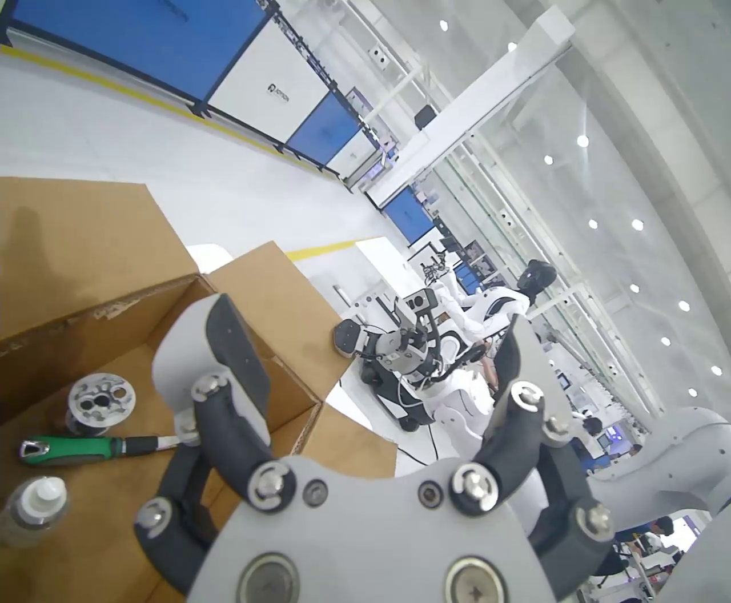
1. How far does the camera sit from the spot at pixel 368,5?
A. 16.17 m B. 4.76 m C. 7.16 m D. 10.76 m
B
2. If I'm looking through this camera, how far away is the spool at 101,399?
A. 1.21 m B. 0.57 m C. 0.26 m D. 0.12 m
C
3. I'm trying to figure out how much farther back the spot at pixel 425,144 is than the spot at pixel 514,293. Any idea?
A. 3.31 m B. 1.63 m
A
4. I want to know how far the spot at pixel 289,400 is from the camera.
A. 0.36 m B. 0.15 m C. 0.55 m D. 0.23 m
A
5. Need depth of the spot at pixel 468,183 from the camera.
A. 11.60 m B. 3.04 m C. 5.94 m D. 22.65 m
C
